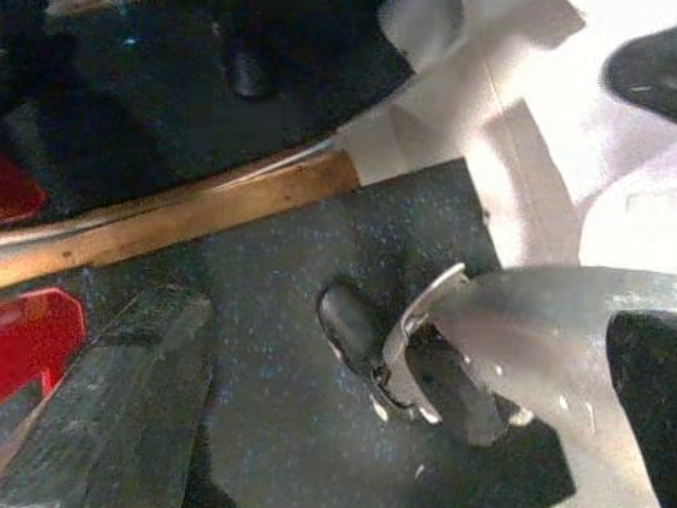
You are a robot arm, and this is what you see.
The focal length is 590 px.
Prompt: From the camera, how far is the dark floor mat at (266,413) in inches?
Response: ~26 inches

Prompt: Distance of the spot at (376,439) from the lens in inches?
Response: ~27 inches

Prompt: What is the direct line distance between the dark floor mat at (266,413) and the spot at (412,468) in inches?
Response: ~8 inches

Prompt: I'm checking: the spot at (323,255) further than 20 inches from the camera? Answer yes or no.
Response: Yes

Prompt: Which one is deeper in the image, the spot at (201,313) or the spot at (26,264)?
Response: The spot at (26,264)

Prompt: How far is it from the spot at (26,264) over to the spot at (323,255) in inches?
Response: ~13 inches

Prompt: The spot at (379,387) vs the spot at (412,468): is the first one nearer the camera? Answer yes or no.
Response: Yes

